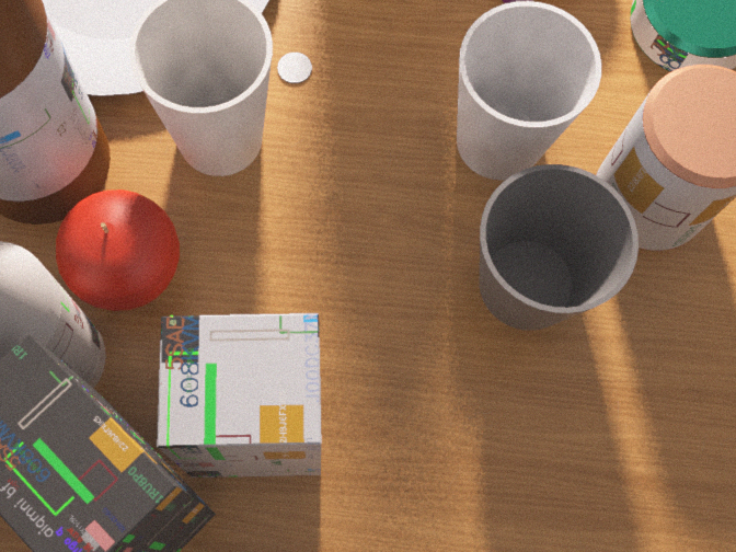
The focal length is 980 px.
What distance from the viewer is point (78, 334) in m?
0.52

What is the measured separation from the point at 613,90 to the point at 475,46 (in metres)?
0.14

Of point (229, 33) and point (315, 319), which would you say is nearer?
point (315, 319)

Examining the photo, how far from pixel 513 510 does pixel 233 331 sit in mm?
216

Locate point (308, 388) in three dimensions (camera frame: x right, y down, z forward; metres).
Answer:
(-0.028, 0.053, 0.458)

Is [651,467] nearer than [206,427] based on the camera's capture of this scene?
No

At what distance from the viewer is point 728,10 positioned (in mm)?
646

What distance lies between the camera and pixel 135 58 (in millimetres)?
530

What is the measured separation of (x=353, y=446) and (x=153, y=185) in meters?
0.21

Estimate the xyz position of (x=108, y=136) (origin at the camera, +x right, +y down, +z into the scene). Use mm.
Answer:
(-170, -92, 636)

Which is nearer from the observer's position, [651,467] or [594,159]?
[651,467]

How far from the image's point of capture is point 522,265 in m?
0.62

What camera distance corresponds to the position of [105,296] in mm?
554

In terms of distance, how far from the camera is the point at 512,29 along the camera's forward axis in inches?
22.90

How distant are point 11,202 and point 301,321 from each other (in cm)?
22.4

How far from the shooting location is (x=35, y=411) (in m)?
0.42

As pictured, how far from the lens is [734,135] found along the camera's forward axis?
1.752ft
